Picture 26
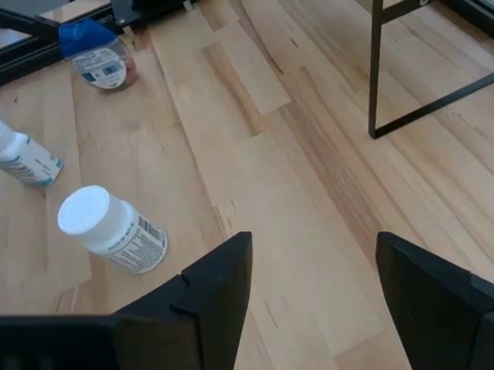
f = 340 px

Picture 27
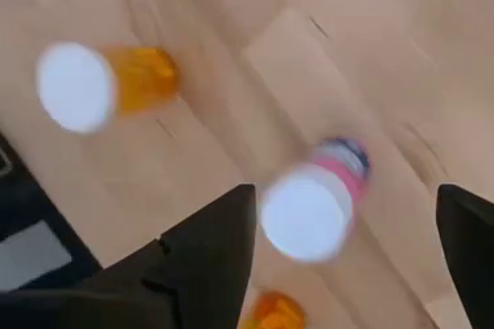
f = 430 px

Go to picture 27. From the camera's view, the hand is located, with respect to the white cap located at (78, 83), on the right.
